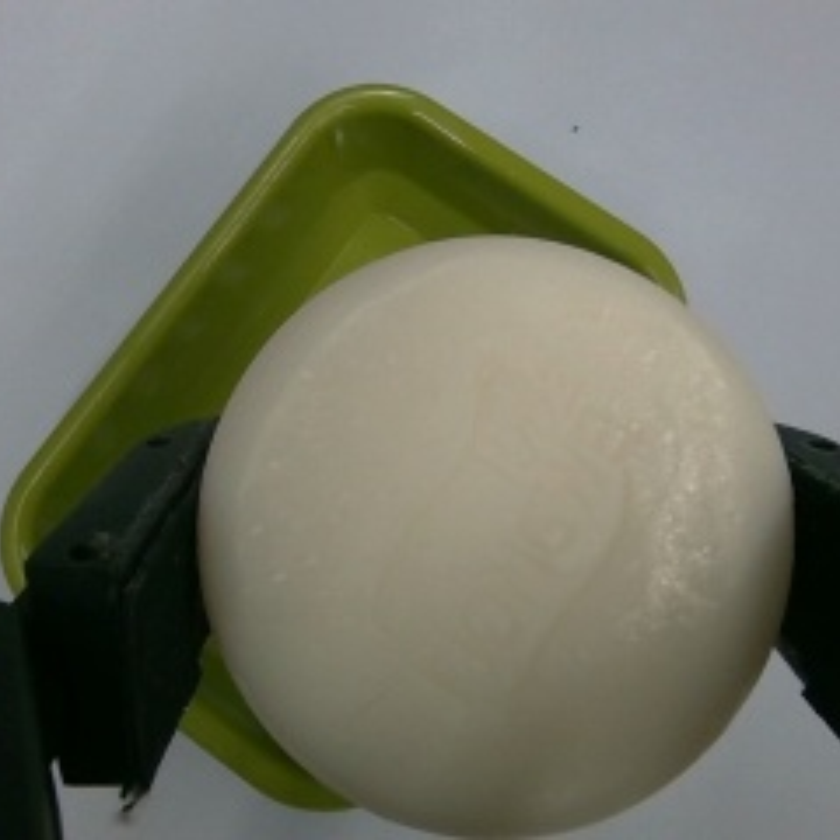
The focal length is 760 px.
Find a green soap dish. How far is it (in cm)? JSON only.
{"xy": [383, 176], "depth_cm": 17.7}
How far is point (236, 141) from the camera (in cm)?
19.8
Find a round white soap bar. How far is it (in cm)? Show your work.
Position in the image: (498, 516)
Opposite edges: (201, 537), (789, 537)
Span in pixels = 789 - 201 = 588 px
Real span: about 6.1 cm
Depth = focal length * real span / span in pixels = 760 * 6.1 / 588 = 7.9 cm
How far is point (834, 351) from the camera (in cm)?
18.9
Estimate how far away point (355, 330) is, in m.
0.08
